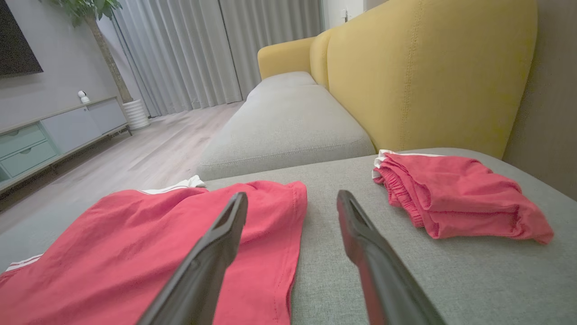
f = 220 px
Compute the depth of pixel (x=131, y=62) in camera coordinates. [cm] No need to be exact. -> 342 centimeters
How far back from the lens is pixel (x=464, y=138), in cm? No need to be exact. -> 53 centimeters
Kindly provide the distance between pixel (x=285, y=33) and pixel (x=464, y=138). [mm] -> 3519 millimeters
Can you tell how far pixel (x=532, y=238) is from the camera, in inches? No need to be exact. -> 8 inches
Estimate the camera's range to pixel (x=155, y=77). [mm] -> 3572 millimeters
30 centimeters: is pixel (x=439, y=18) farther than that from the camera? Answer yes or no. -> Yes
